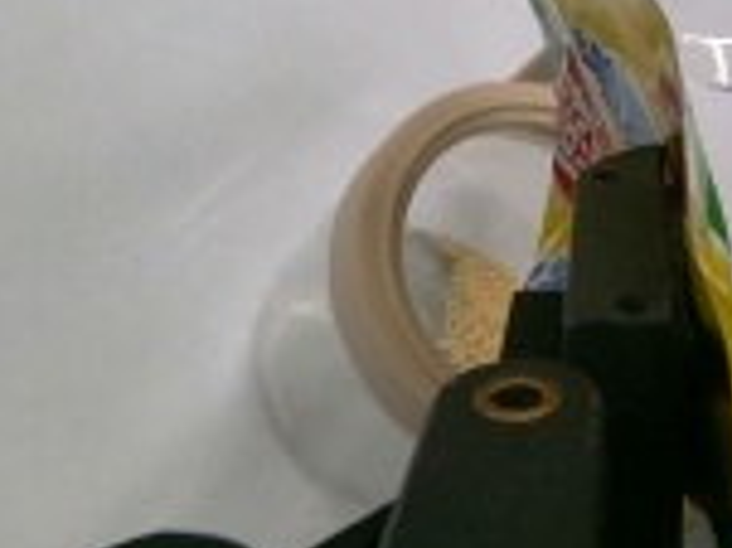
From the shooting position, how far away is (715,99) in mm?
350

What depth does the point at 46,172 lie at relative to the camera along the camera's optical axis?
11.08 inches

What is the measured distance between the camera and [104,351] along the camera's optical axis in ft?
0.896

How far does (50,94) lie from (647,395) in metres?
0.235

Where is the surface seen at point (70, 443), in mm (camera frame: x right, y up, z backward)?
(-65, -38, -266)

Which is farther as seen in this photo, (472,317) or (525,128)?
(472,317)

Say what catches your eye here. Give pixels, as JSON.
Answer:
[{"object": "tan ring", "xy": [385, 244]}, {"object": "bag", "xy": [618, 55]}]

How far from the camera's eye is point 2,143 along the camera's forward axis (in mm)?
281

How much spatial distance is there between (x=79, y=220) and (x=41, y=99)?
3.3cm

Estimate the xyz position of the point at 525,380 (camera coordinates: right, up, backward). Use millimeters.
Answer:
(12, -8, -78)

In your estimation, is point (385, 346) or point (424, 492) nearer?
point (424, 492)

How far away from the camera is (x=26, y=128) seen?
28.3 centimetres

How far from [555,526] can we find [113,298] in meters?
0.225

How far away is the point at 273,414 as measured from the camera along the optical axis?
28.0 centimetres

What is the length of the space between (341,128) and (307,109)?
0.011 m

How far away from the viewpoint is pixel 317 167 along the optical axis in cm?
30.2

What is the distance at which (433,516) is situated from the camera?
6.6 centimetres

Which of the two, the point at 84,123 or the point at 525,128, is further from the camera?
the point at 84,123
